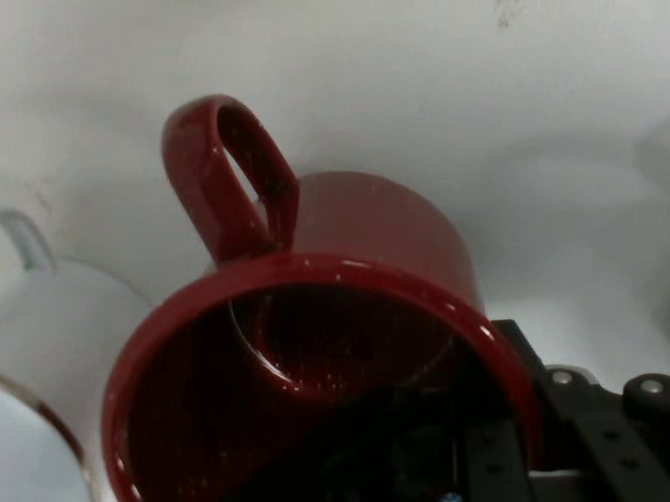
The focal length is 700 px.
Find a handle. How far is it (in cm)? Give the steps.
Pixel: (29, 244)
Edge pixels: (9, 209), (43, 269)
Apparent span = √((43 - 9)² + (269 - 209)²) = 69 px
True span ≈ 2.4 cm
Distance from the camera = focal length × true span / apparent span = 700 × 2.4 / 69 = 24.3 cm
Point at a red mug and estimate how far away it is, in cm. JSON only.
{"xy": [345, 276], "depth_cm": 13.4}
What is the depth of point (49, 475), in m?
0.195
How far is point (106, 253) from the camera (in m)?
0.256
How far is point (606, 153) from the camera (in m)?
0.228
